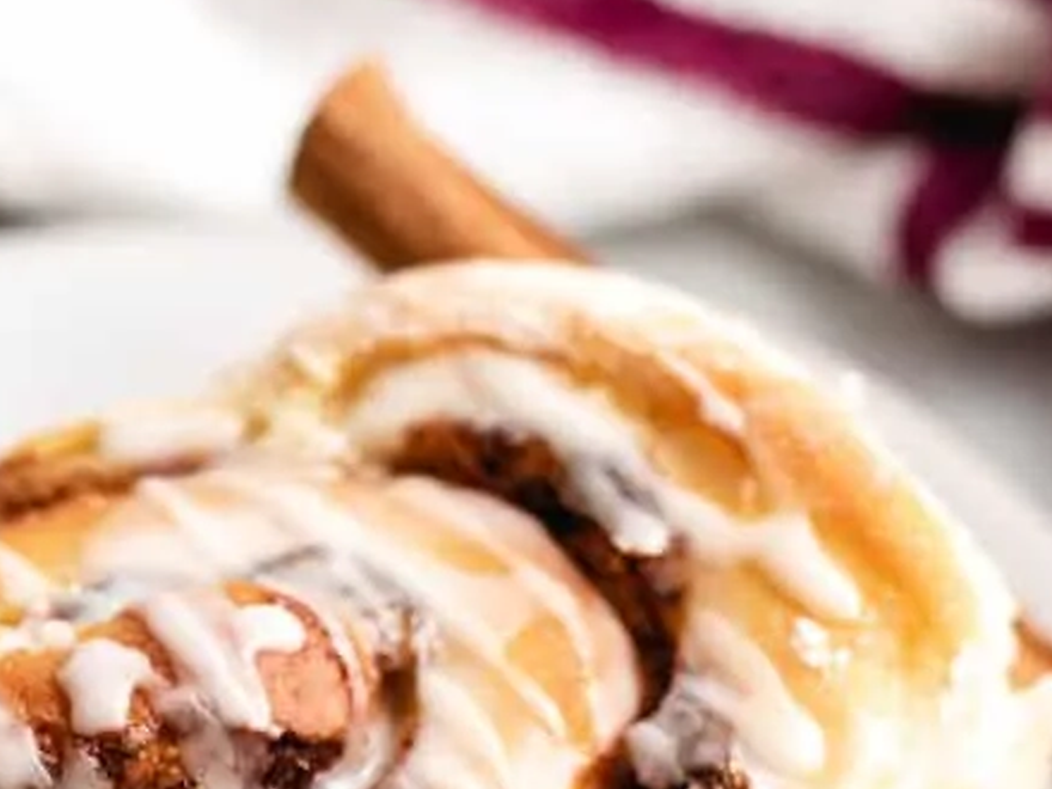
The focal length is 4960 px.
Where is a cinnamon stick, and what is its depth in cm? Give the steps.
Pixel: (405, 185)
Endpoints: (307, 130), (584, 259)
Apparent span = √((584 − 307)² + (259 − 130)²) = 306 px
Physical span ≈ 2.2 cm
Distance = focal length × physical span / apparent span = 4960 × 2.2 / 306 = 35.7 cm
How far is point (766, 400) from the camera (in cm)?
30.2
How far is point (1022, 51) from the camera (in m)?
0.391
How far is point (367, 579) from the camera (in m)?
0.294
